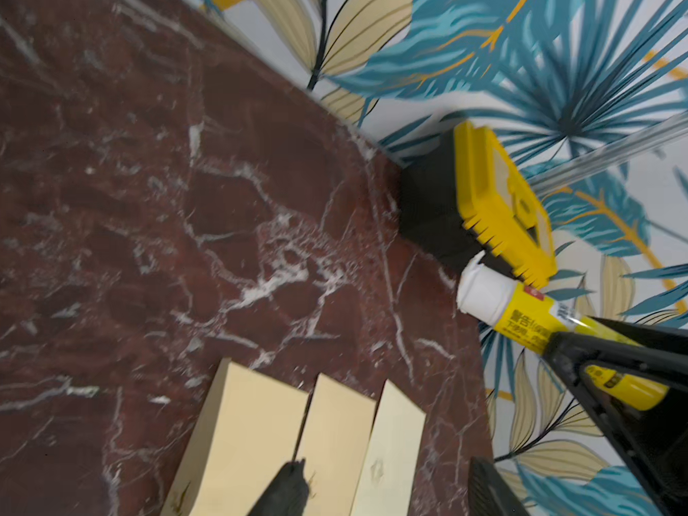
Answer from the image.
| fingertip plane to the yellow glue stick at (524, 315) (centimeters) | 7.0 |
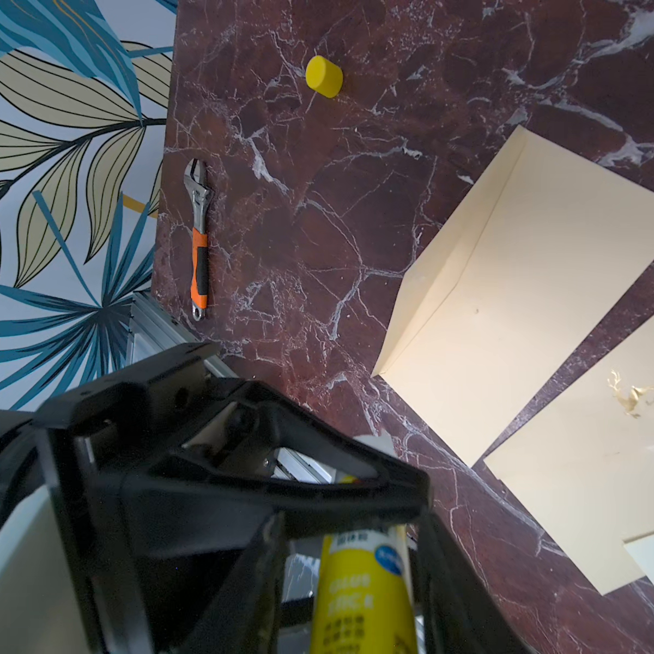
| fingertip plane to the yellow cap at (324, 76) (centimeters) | 31.9 |
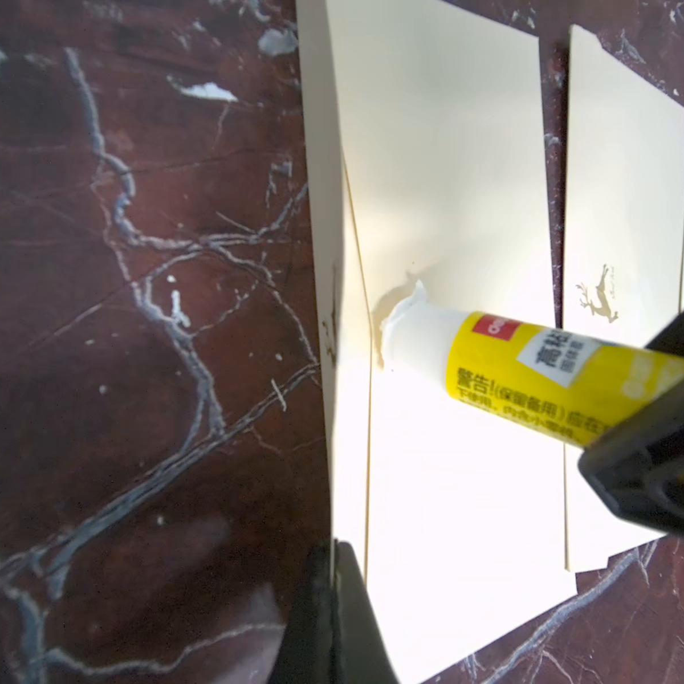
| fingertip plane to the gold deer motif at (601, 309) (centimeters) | 10.2 |
